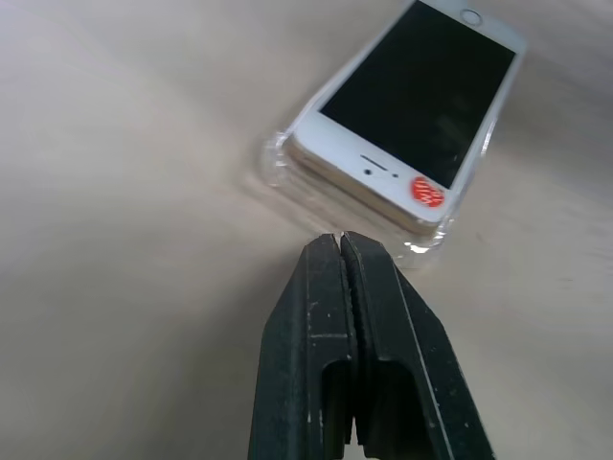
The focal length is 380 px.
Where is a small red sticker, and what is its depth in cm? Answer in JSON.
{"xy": [427, 191], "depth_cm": 11.4}
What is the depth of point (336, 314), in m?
0.064
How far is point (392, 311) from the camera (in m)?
0.064
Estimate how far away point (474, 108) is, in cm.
13.6
